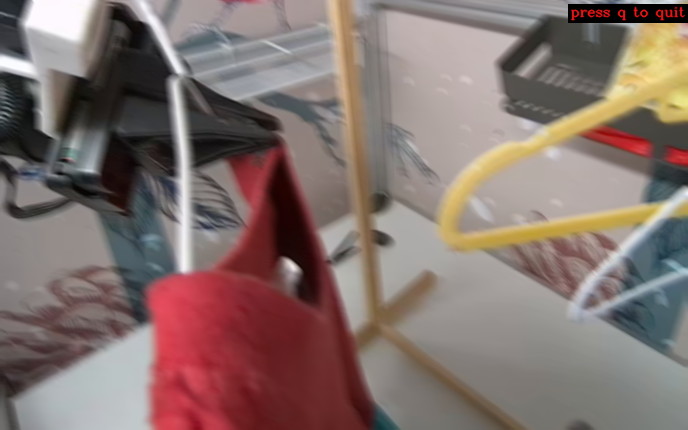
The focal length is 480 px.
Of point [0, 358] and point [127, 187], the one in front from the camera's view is point [127, 187].
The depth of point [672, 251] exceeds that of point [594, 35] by 0.09 m.
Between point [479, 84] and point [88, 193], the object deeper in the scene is point [479, 84].
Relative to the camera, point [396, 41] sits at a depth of 0.92 m.
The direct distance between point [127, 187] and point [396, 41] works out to 0.74 m.
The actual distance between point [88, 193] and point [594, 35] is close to 0.57 m.
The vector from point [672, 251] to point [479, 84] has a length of 0.38 m.
